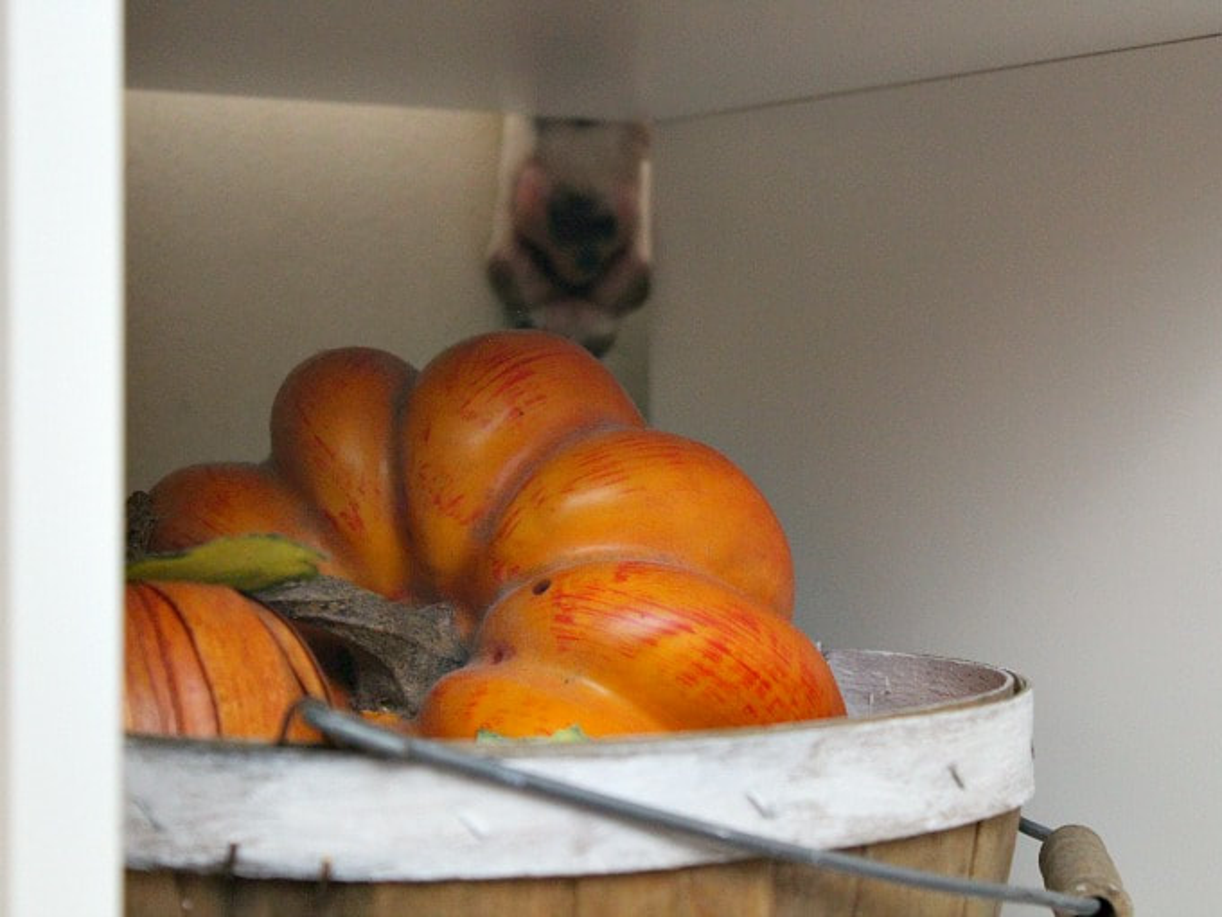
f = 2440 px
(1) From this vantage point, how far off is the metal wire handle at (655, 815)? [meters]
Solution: The depth is 0.677m.
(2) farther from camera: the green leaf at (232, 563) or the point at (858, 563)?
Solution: It's the point at (858, 563).
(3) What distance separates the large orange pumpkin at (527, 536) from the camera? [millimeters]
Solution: 816mm.
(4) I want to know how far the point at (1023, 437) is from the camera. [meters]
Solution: The point at (1023, 437) sits about 0.987m away.
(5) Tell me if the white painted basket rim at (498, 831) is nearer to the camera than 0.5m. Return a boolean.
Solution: False
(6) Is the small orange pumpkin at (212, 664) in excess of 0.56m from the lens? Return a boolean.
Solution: True
